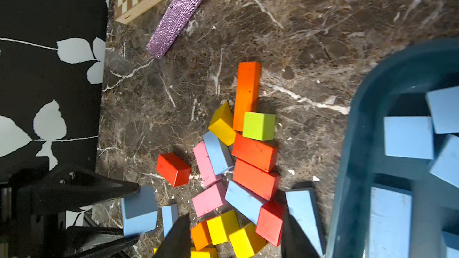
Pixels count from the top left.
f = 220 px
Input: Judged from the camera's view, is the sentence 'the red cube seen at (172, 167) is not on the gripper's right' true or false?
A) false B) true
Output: B) true
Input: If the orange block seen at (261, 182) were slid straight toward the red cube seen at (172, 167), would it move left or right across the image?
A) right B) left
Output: B) left
